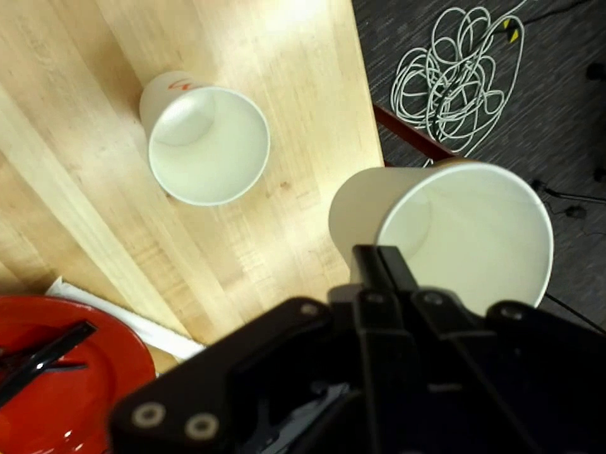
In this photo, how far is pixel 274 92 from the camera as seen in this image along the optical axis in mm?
383

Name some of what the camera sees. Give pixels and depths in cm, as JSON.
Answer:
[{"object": "white paper cup", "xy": [447, 221], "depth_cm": 24.2}, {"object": "red plate", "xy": [105, 372], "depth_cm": 44.1}]

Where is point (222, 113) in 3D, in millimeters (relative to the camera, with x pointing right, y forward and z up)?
(-61, 348, 85)

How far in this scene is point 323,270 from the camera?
517 mm

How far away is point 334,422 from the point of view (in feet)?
0.279

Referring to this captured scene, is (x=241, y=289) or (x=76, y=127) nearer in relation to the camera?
(x=76, y=127)

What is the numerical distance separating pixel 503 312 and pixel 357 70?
33.2 cm

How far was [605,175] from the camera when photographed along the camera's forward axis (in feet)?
8.704

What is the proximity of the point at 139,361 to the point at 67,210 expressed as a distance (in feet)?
0.530

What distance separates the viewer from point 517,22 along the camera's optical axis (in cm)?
184.4

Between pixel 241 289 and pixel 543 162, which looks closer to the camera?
pixel 241 289

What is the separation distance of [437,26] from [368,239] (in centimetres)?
172.5

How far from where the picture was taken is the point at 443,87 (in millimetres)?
1827

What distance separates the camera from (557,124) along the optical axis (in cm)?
229.4

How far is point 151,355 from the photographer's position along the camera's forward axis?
18.11 inches

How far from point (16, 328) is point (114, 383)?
0.364 ft

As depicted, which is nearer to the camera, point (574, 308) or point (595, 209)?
point (595, 209)

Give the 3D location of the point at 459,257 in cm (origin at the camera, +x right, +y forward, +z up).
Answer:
(7.9, 23.4, -1.5)
